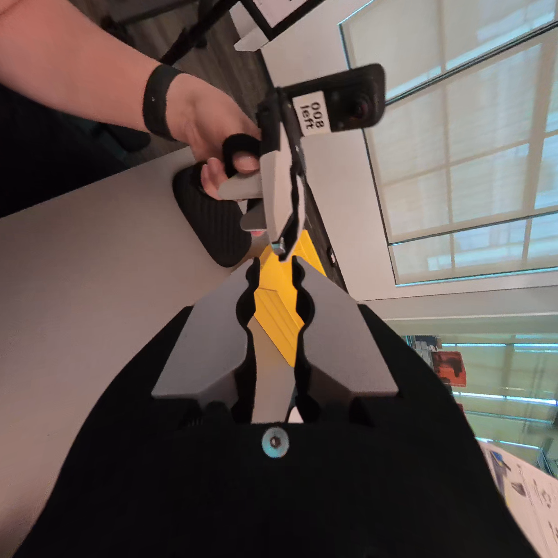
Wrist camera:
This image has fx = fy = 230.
Please report how much more distance separates the camera from pixel (x=297, y=234) than from pixel (x=332, y=288). Measure in centimeters.
Depth difference is 7cm.
which of pixel (x=548, y=250) and pixel (x=471, y=126) does the camera see from farther away
Pixel (x=548, y=250) is further away.
the depth at pixel (x=411, y=178), in centimeters?
About 257cm from the camera.
At what distance from the camera does pixel (x=477, y=183) appear, in centimeters?
Depth: 243cm.
